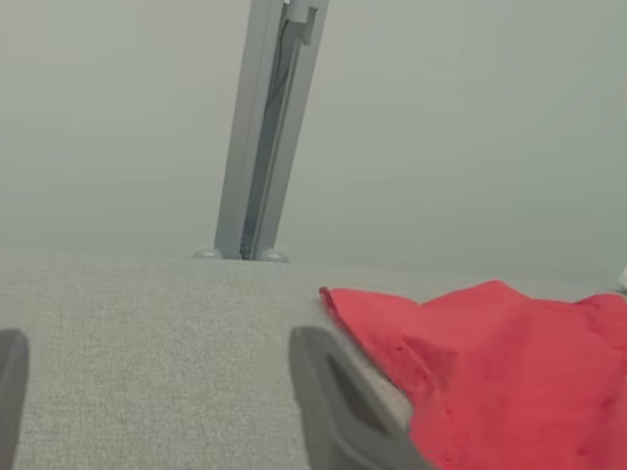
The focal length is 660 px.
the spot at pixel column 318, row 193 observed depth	76.3 centimeters
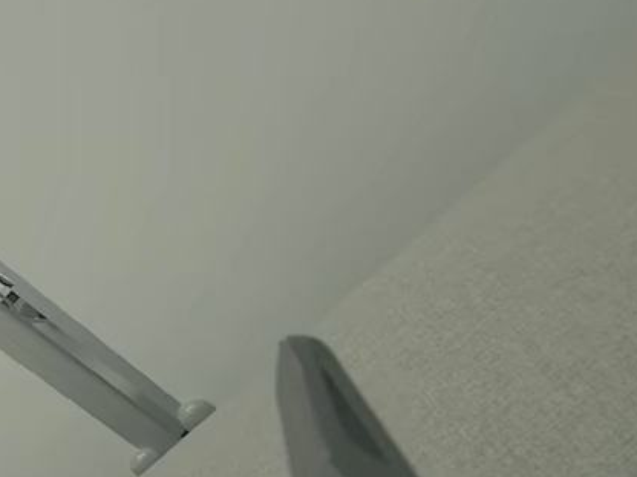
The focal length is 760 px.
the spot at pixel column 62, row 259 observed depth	70.3 centimeters
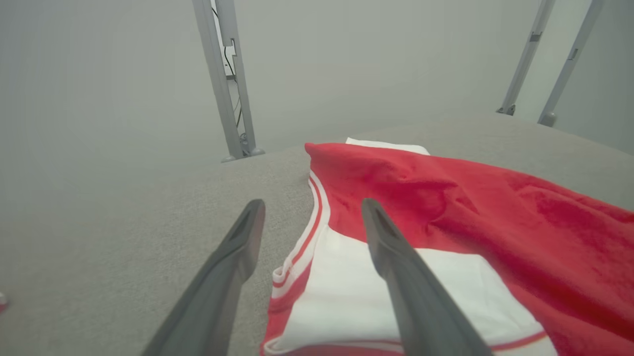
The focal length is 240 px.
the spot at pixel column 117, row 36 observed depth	42.4 centimeters
